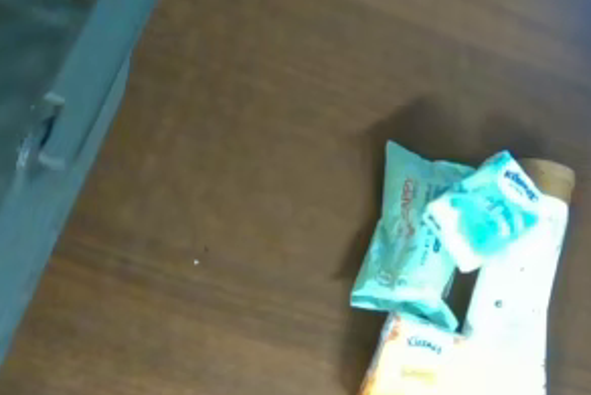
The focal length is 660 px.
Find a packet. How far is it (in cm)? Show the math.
Location: (405, 274)
Edge pixels: (403, 312), (439, 162)
Size in pixels = sqrt((439 - 403)^2 + (312 - 162)^2) = 154 px
True size ≈ 11.6 cm
Distance = focal length * true size / size in pixels = 660 * 11.6 / 154 = 49.7 cm
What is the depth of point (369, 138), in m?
0.519
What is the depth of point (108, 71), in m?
0.205
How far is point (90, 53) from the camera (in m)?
0.205
